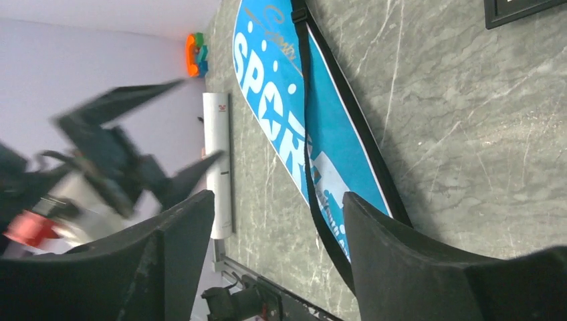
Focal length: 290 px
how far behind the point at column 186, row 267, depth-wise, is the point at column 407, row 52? 8.1 inches.
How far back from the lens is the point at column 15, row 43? 28.8 inches.
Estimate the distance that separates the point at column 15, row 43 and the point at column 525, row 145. 41.6 inches.
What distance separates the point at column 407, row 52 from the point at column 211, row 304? 23.1 inches.
